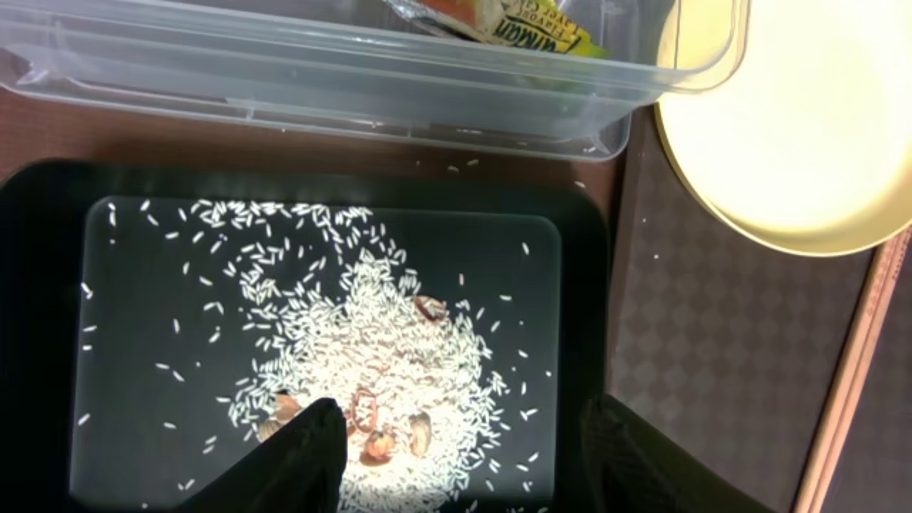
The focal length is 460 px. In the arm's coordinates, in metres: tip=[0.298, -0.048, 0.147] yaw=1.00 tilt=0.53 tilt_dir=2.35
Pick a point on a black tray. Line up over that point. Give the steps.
Black tray: pixel (49, 197)
Where the gripper would land: (421, 336)
Gap right in the image ≈ -0.172 m
Gap up in the image ≈ 0.066 m
Image right, in the arm's axes = (cos(yaw), sin(yaw)) = (cos(1.00), sin(1.00)) = (0.540, 0.841)
Image up, in the arm's axes = (-sin(yaw), cos(yaw)) = (-0.841, 0.540)
Move = gap right × image right + gap up × image up = -0.172 × (0.540, 0.841) + 0.066 × (-0.841, 0.540) = (-0.148, -0.109) m
Target = tip + move = (0.298, -0.048) + (-0.148, -0.109) = (0.150, -0.157) m
Distance to move = √((-0.148)² + (-0.109)²) = 0.184 m
Already lined up (within 0.02 m)? 0.184 ≥ 0.02, so no
